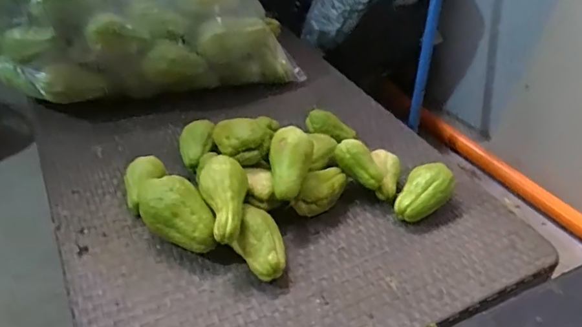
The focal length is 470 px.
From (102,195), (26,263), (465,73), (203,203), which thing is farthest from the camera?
(465,73)

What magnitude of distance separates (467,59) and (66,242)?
61.34 inches

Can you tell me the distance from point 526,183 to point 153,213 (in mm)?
1238

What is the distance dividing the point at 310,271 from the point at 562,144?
1166 millimetres

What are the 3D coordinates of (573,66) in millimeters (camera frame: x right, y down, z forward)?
(880, -303, 1472)

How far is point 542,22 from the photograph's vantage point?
1545mm

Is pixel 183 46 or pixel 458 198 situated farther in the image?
pixel 183 46

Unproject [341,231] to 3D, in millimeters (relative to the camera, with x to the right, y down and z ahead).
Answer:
(85, 115, 807)

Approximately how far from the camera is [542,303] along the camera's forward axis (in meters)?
0.67

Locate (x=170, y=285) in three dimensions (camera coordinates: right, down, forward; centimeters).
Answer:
(-17.6, 17.8, 69.0)

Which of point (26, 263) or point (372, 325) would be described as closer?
point (372, 325)

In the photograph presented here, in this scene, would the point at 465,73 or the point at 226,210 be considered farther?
the point at 465,73

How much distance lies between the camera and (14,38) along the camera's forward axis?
893 mm

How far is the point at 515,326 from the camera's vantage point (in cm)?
64.2

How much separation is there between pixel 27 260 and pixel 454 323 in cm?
130.3

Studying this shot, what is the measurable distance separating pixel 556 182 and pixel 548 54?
0.42 metres

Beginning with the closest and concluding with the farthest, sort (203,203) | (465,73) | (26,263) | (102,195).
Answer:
(203,203), (102,195), (26,263), (465,73)

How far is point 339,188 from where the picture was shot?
822 mm

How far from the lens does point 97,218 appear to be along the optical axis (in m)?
0.80

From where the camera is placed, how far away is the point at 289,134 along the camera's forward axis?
2.652 feet

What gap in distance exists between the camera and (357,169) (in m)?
0.83

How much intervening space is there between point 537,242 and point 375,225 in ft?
0.89

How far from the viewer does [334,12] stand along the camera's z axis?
64.41 inches
